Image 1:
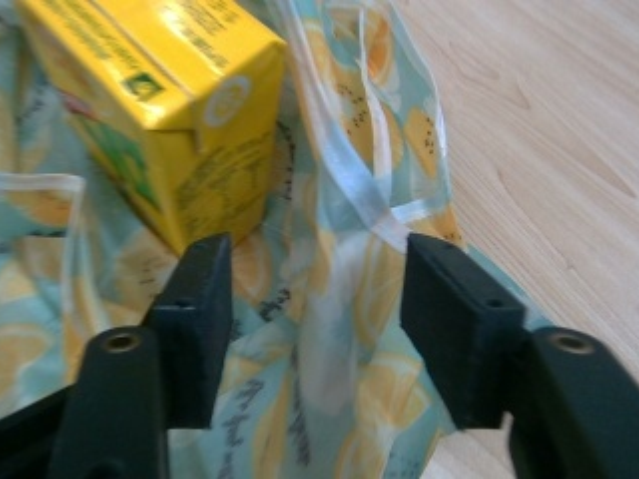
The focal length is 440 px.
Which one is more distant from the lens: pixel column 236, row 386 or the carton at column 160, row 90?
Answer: Pixel column 236, row 386.
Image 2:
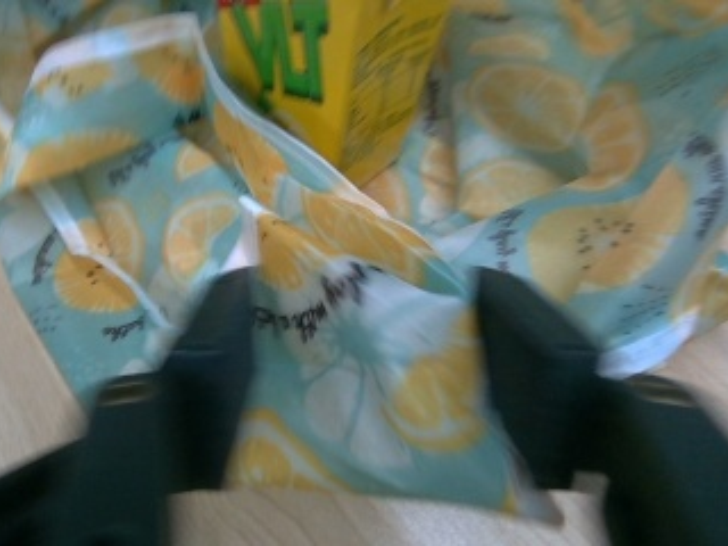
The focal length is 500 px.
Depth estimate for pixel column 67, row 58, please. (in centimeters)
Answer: 14.6 centimeters.
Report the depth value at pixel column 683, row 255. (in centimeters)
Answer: 12.8 centimeters.
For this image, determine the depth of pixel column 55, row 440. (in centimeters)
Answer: 14.7 centimeters.
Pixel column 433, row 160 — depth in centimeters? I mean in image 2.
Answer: 20.9 centimeters.
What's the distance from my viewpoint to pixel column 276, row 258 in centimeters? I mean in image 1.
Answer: 19.2 centimeters.
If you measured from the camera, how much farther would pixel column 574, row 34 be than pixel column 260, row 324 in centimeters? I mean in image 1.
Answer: 11.4 centimeters.
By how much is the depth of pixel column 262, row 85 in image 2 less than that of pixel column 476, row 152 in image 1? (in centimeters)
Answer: 6.9 centimeters.
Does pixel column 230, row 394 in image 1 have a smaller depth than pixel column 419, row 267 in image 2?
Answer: No.
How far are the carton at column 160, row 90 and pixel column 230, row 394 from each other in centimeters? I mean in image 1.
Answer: 10.8 centimeters.
